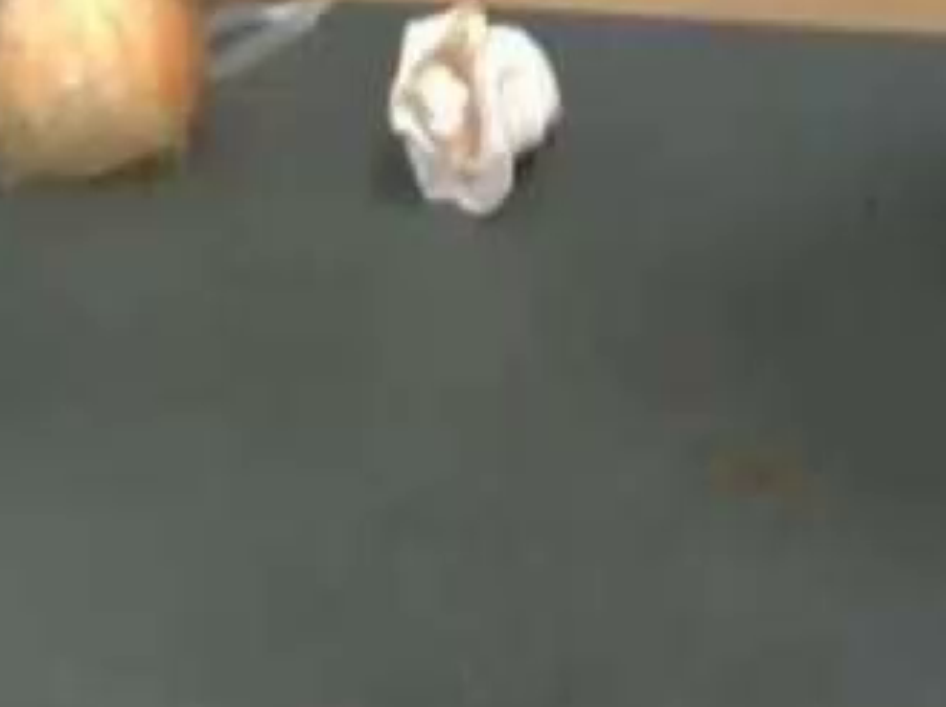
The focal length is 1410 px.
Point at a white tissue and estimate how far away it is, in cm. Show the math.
Pixel: (473, 84)
Endpoints: (397, 72), (533, 148)
Size in pixels = √((533 − 397)² + (148 − 72)²) = 156 px
Actual size ≈ 4.8 cm
Depth = focal length × actual size / size in pixels = 1410 × 4.8 / 156 = 43.4 cm
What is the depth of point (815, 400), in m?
0.344
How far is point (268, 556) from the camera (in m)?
0.309
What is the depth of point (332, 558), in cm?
30.6
